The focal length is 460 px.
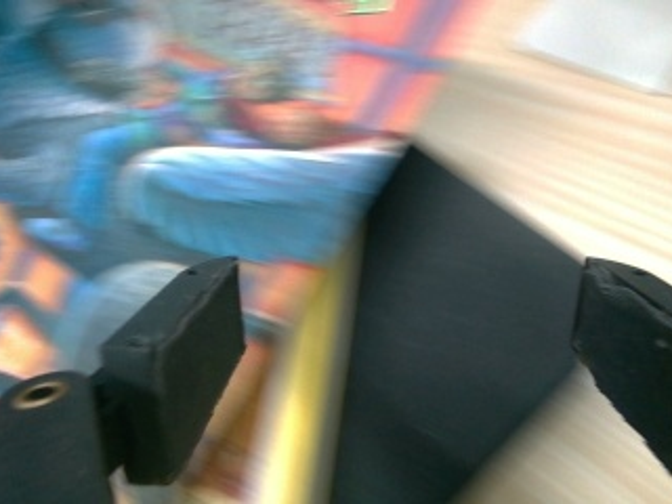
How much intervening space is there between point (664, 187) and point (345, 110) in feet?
0.453

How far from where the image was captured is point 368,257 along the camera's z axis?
0.157 meters

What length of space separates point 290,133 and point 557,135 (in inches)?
5.08

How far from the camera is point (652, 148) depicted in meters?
0.190

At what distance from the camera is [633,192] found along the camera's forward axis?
18.3cm

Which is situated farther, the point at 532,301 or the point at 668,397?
the point at 532,301

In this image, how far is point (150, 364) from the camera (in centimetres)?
6.5

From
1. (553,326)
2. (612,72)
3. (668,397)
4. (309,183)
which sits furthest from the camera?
(612,72)

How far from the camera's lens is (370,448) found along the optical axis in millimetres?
128

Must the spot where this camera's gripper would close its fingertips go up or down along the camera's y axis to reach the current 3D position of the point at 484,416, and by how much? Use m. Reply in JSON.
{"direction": "down", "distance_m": 0.039}

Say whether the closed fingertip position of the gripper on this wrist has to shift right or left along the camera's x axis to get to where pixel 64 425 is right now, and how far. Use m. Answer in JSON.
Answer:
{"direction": "left", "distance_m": 0.049}

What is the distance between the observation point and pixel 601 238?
177 mm

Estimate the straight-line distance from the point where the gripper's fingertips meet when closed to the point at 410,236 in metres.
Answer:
0.047

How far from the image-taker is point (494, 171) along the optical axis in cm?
20.5

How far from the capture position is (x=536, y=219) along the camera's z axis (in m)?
0.188

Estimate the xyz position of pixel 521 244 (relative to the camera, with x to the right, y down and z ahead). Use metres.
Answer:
(0.060, -0.002, 0.143)

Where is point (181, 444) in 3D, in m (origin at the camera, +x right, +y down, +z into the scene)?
(-0.024, 0.030, 0.072)

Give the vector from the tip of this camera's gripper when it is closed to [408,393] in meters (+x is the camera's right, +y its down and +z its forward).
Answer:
(0.004, 0.035, 0.020)

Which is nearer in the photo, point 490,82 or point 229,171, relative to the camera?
point 229,171

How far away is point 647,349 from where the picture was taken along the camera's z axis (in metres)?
0.070

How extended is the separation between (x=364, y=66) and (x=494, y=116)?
95 mm

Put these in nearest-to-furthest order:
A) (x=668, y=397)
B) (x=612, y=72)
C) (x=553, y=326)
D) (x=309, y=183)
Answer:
(x=668, y=397) < (x=553, y=326) < (x=309, y=183) < (x=612, y=72)

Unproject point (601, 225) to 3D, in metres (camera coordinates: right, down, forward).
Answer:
(0.109, -0.011, 0.179)

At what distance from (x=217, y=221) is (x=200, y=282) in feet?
0.246

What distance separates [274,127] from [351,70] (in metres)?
0.033

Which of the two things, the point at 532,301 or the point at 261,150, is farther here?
the point at 261,150

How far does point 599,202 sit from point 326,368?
13.4cm
